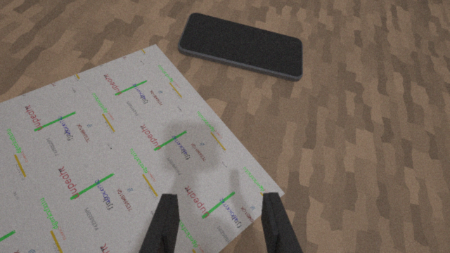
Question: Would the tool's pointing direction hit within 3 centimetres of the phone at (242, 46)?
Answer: no

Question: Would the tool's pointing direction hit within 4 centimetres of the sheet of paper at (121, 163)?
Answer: no

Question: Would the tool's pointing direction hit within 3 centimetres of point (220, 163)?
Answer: no

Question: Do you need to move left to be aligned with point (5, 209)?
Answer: yes

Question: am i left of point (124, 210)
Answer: no

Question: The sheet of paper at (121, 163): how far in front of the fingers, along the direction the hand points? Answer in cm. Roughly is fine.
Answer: roughly 9 centimetres

